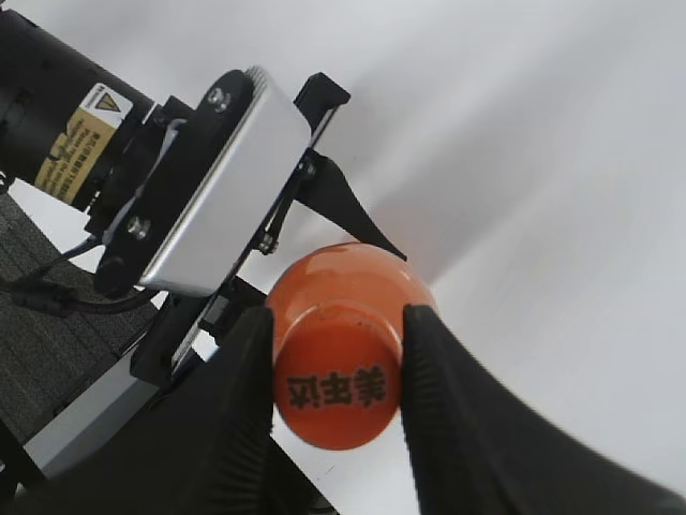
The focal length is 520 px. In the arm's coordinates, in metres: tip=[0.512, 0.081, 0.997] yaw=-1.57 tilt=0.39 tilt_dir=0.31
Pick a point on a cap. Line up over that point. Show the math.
Cap: at (338, 400)
Spot straight below the gripper: (340, 347)
Error right in the image ≈ 0.000 m
Error up in the image ≈ -0.009 m
Image right, in the arm's axes = (cos(yaw), sin(yaw)) = (cos(-1.57), sin(-1.57)) = (0.001, -1.000)
Image up, in the arm's axes = (-sin(yaw), cos(yaw)) = (1.000, 0.001)
Move = error right × image right + error up × image up = 0.000 × (0.001, -1.000) + (-0.009) × (1.000, 0.001) = (-0.009, 0.000) m
Target = tip + move = (0.512, 0.081) + (-0.009, 0.000) = (0.503, 0.081) m
Length of the move = √((-0.009)² + 0.000²) = 0.009 m
Lined up before moving (within 0.02 m)? 0.009 < 0.02, so yes
